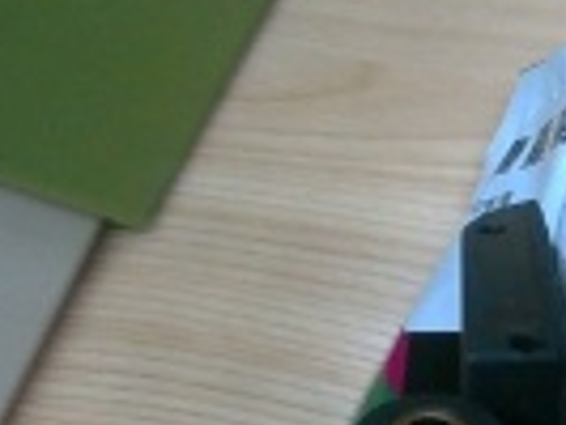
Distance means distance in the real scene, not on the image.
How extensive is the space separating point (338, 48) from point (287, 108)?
1.9cm

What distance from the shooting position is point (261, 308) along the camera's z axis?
0.542 ft

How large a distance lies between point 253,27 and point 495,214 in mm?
109

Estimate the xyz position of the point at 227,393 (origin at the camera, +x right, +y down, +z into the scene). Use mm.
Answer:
(-8, 30, 157)

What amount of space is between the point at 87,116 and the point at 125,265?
3.1cm

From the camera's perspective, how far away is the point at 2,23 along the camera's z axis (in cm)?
14.4

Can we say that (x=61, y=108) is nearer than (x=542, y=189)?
No

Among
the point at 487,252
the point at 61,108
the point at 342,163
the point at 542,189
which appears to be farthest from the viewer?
the point at 342,163

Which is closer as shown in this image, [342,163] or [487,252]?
[487,252]

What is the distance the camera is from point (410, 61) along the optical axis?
0.19m

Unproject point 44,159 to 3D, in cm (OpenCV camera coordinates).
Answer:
(-3.6, -0.8, 15.6)

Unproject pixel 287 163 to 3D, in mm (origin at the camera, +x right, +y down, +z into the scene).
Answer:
(2, -10, 185)

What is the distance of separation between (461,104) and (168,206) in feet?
0.20

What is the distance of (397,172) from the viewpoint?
175mm

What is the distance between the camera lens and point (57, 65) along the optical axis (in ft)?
0.51

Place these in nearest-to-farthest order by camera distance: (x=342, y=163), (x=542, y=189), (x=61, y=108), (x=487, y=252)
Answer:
1. (x=487, y=252)
2. (x=542, y=189)
3. (x=61, y=108)
4. (x=342, y=163)

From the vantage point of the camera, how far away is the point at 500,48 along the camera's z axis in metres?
0.19

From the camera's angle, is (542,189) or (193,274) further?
(193,274)

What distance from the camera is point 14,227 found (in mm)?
160

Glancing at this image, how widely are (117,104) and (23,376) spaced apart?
0.05 metres

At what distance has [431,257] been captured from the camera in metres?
0.16

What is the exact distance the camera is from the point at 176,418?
6.18 inches

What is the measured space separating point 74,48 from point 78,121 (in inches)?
0.47
